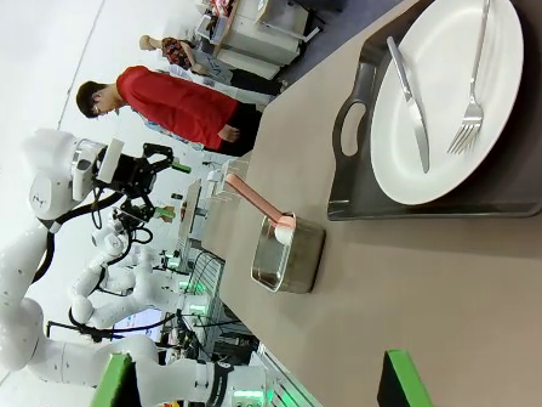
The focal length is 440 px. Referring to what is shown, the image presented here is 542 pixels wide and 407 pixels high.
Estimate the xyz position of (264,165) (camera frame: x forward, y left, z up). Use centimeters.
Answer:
(115.4, 1.6, 9.9)

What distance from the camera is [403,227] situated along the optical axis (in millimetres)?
482

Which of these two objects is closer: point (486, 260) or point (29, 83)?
point (486, 260)

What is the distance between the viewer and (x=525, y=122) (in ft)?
1.092

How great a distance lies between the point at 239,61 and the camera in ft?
15.398

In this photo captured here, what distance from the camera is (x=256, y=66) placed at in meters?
4.764

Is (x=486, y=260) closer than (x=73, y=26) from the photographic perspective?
Yes

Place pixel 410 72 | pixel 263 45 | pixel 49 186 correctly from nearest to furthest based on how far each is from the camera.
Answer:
pixel 410 72 < pixel 49 186 < pixel 263 45

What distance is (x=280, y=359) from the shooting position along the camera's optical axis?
0.705m

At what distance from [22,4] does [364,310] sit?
5395 millimetres

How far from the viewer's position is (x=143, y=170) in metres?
0.804

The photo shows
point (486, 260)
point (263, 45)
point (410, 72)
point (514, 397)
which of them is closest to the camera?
point (514, 397)

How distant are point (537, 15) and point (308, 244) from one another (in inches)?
17.46

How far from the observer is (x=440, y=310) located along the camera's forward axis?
1.256ft

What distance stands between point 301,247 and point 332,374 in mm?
195

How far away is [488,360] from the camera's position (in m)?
0.307

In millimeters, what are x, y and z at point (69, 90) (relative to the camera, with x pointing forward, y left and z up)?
(4526, 2253, 1313)

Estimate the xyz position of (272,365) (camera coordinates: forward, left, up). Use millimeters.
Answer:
(1110, -3, -425)

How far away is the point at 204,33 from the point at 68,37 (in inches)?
61.90

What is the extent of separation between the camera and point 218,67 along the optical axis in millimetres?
4929

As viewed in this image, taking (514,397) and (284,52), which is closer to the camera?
(514,397)

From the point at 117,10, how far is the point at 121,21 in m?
0.155

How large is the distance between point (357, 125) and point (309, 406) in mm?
583
